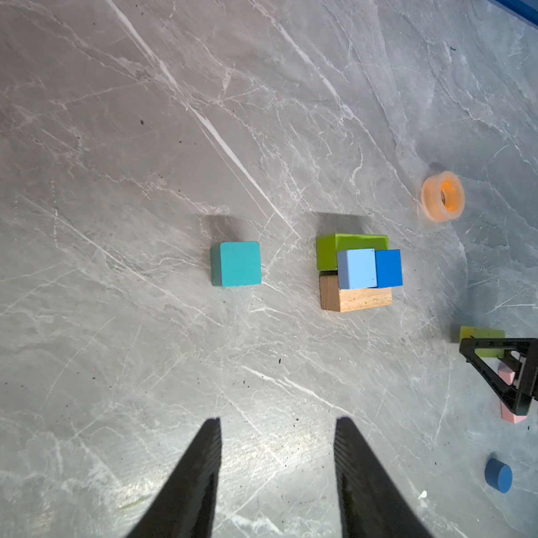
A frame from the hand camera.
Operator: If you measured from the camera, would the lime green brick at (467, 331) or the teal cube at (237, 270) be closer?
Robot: The closer one is the teal cube.
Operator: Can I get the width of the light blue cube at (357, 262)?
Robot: About 33 mm.
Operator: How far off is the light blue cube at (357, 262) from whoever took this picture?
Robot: Somewhere near 243 mm.
